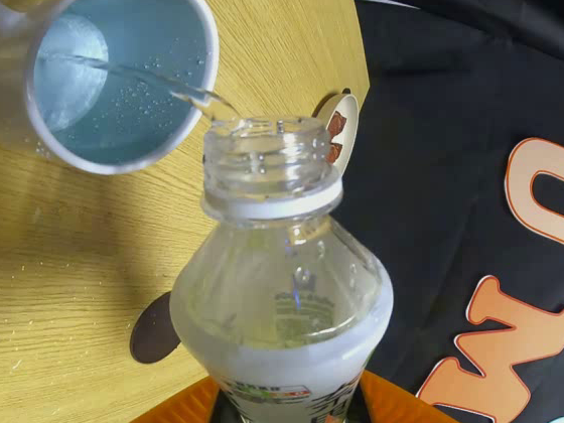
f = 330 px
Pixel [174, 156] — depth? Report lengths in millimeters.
319 mm

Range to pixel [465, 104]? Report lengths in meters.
0.733 m

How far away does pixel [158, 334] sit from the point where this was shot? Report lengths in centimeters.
36.2 cm

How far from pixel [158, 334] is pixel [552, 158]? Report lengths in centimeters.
94.1 cm

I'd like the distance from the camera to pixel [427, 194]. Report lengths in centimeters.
69.3 cm

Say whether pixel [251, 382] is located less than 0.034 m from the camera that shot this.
No

